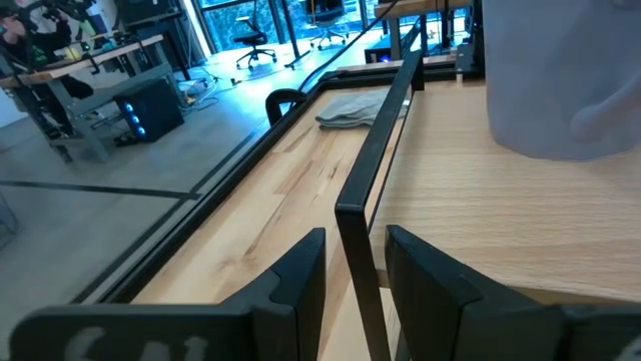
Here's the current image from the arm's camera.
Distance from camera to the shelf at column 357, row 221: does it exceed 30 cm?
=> No
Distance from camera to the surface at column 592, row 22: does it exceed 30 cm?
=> No
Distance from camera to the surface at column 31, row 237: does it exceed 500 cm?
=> No
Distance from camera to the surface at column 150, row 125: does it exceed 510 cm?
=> No
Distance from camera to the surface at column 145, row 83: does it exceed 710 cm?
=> No
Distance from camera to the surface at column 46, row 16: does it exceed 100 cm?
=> Yes
